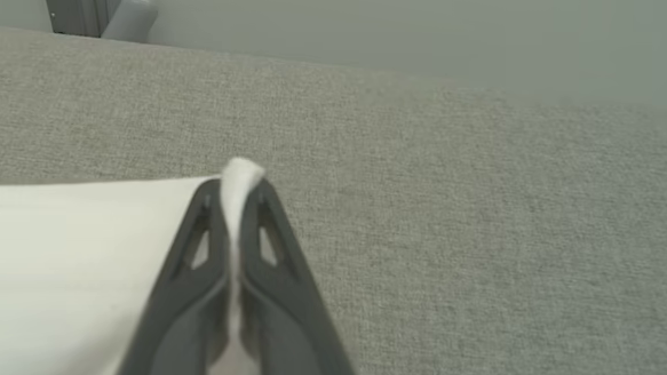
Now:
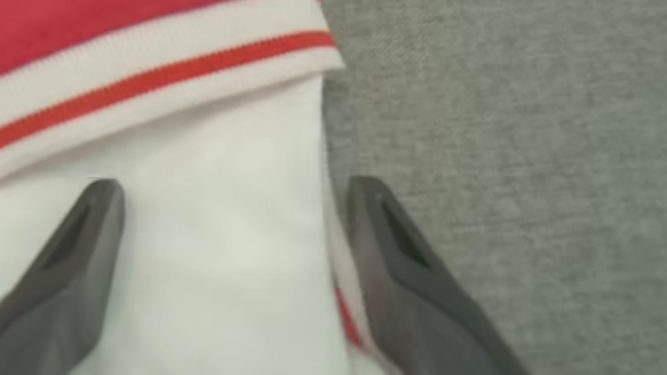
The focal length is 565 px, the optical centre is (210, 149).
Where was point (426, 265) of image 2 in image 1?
on the gripper
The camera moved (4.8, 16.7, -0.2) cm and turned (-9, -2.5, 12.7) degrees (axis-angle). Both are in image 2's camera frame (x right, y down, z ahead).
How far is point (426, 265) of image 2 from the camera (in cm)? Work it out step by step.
In image 1: it moves with the camera, so can't triangulate
Depth by eye ≈ 8.4 cm
